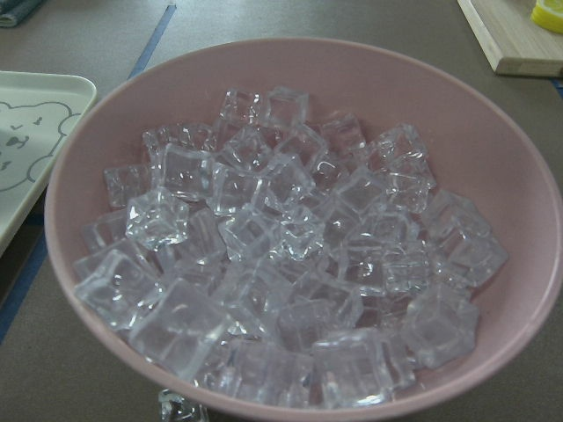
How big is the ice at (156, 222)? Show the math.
Actual span ≈ 2.6 cm
Opposite edges: (155, 250), (159, 188)
Apparent span = √((159 − 155)² + (250 − 188)²) = 62 px
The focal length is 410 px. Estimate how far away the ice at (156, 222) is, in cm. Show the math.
Distance from the camera = focal length × actual span ÷ apparent span = 410 × 2.6 ÷ 62 = 17.2 cm
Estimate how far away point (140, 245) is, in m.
0.161
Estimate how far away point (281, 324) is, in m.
0.158
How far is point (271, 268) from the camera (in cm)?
16.8
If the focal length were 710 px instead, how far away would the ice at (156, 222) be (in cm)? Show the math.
Distance from the camera = focal length × actual span ÷ apparent span = 710 × 2.6 ÷ 62 = 29.8 cm
